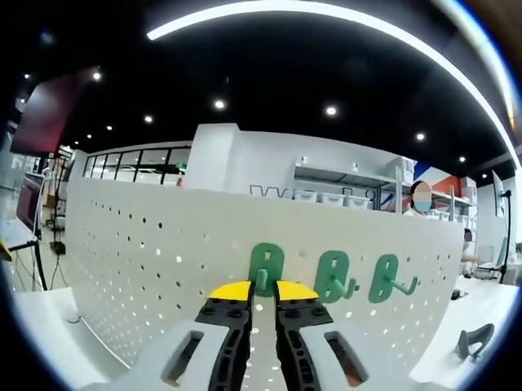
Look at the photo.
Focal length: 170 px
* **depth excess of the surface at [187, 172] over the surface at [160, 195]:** 2.39 metres
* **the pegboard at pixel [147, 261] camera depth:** 0.14 metres
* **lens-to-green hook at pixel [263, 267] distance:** 0.12 metres
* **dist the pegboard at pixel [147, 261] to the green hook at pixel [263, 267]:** 0.12 metres
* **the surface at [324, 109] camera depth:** 2.44 metres
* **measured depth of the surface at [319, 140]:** 2.66 metres
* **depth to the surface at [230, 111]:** 2.87 metres
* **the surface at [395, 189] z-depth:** 2.21 metres
